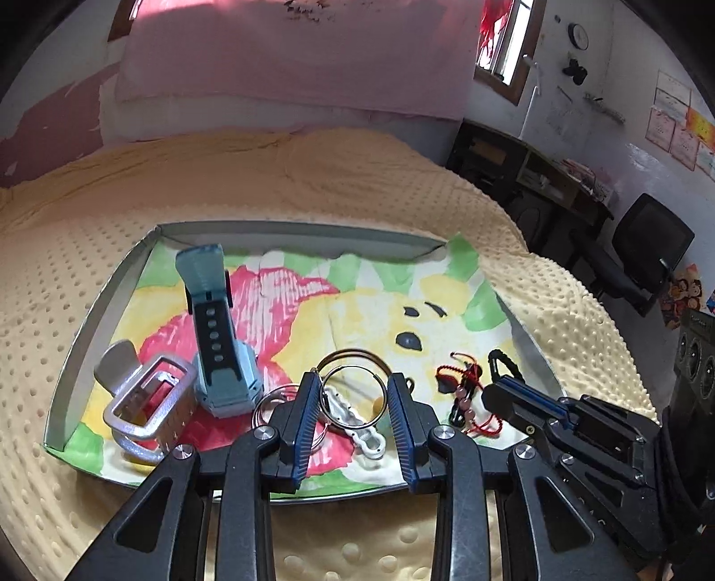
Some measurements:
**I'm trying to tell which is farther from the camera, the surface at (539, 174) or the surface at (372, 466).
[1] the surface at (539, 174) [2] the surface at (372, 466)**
1

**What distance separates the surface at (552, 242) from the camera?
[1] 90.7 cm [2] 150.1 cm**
2

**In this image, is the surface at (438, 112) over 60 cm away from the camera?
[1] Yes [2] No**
1

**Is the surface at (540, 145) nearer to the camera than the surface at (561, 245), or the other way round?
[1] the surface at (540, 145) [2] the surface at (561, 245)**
1

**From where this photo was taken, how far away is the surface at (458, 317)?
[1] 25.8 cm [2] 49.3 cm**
1

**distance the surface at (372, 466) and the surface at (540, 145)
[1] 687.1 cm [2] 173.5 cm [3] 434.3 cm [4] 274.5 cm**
2

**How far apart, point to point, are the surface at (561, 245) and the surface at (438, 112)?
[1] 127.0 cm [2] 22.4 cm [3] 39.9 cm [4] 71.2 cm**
1

